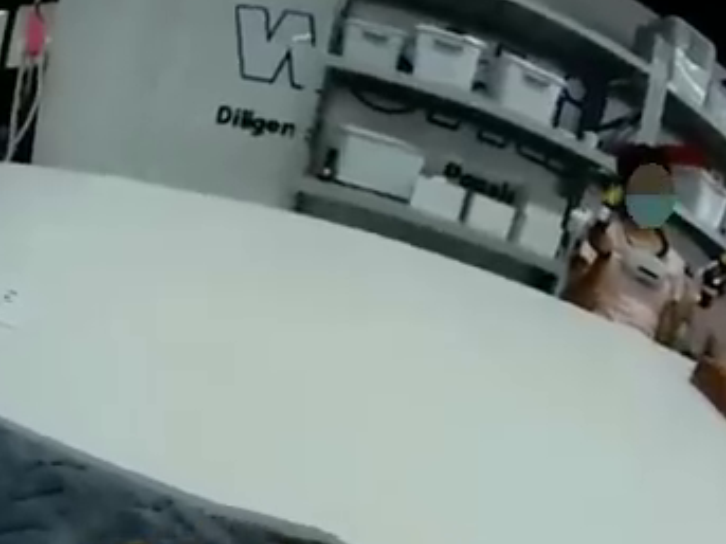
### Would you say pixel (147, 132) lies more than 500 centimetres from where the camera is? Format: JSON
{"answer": false}

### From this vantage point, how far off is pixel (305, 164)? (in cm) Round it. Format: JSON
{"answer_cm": 245}

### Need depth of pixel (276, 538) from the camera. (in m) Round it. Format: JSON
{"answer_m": 0.15}

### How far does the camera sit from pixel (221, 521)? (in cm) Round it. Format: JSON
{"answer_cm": 15}

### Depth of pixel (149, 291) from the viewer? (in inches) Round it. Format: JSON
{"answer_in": 14}

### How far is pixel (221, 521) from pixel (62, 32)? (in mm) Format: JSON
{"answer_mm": 2976}

